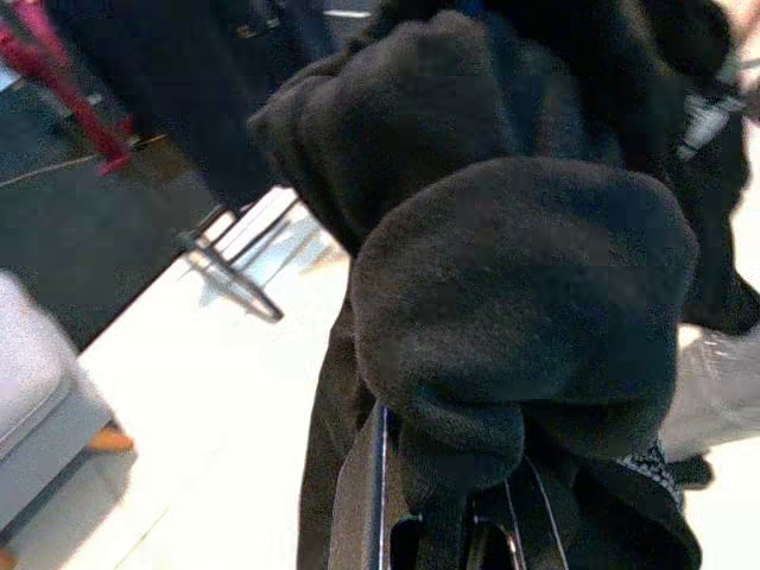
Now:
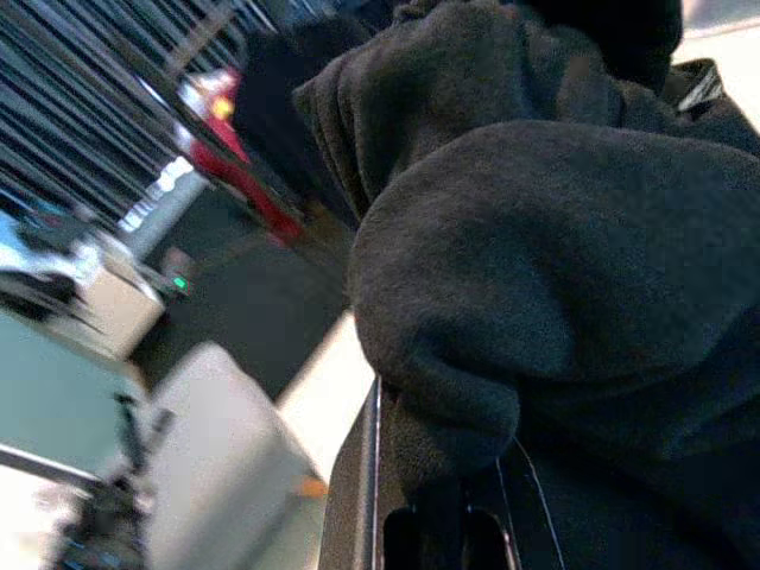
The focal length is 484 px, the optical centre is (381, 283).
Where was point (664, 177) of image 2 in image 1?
on the gripper
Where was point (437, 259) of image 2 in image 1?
moved
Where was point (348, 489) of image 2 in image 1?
on the gripper
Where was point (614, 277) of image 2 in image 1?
on the gripper
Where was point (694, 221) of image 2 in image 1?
on the gripper
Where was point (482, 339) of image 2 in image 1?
on the gripper
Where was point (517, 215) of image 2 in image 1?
on the gripper
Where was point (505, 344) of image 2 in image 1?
on the gripper
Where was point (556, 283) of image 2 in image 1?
on the gripper
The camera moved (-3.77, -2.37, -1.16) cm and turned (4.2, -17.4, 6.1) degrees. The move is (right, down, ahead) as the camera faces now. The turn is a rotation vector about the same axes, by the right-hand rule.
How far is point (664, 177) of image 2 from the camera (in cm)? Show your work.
Match in image 1: it moves with the camera, so can't triangulate
Depth by eye ≈ 6.1 cm
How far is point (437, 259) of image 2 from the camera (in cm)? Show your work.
Match in image 1: it moved, so can't triangulate
Depth by eye ≈ 6.3 cm
